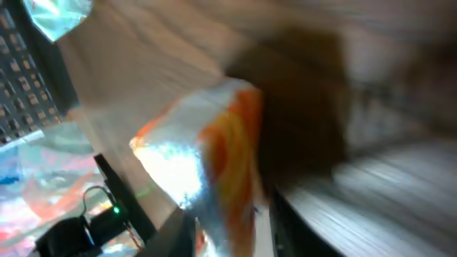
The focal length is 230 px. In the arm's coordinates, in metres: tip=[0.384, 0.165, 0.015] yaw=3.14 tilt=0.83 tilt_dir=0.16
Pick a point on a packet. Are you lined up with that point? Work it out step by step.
Packet: at (207, 149)
Where the gripper would land, going straight down: (269, 179)
Offset right in the picture ≈ 0.002 m
Offset up in the picture ≈ 0.037 m
Picture right, in the arm's axes = (cos(yaw), sin(yaw)) = (cos(3.14), sin(3.14)) = (-1.000, 0.002)
Picture up, in the arm's axes = (-sin(yaw), cos(yaw)) = (-0.002, -1.000)
Move = offset right × picture right + offset up × picture up = 0.002 × (-1.000, 0.002) + 0.037 × (-0.002, -1.000) = (-0.002, -0.037) m
New position = tip + move = (0.384, 0.165) + (-0.002, -0.037) = (0.382, 0.128) m
Distance to move = √((-0.002)² + (-0.037)²) = 0.037 m
Lined up (within 0.02 m)? 0.037 ≥ 0.02, so no
